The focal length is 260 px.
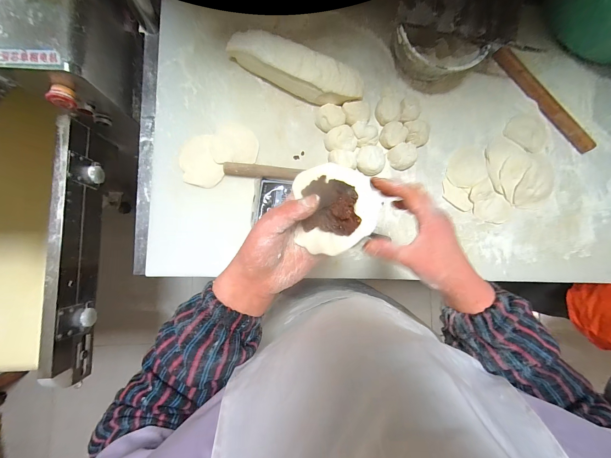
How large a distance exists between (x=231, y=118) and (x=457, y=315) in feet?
1.662

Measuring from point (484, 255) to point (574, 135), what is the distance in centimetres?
31.9

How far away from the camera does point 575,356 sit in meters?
1.286

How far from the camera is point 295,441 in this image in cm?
15.3

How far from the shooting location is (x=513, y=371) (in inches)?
10.28

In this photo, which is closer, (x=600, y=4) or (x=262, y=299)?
(x=262, y=299)

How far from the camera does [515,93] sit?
575 millimetres

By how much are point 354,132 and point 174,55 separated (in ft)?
1.302

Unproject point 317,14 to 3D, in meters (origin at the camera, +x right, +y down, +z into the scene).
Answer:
(0.024, -0.452, 0.554)

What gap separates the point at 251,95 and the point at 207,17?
183 mm

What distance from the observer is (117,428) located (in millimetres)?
247

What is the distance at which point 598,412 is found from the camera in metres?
0.251

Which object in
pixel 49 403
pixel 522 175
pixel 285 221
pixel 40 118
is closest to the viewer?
pixel 285 221

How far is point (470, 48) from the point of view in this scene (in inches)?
20.60

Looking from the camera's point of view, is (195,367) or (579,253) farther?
(579,253)

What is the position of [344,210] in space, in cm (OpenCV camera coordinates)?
(3.5, -1.6, 23.5)

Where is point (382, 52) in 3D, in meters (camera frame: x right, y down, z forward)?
(0.164, -0.376, 0.560)

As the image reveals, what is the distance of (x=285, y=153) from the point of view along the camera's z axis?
536mm

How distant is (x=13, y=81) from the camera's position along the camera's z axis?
1.454 feet

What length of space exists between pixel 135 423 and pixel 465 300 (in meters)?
0.340

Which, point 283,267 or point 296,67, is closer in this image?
point 283,267

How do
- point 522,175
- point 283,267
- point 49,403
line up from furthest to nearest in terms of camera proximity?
point 49,403 → point 522,175 → point 283,267

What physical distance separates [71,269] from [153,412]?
0.468 m
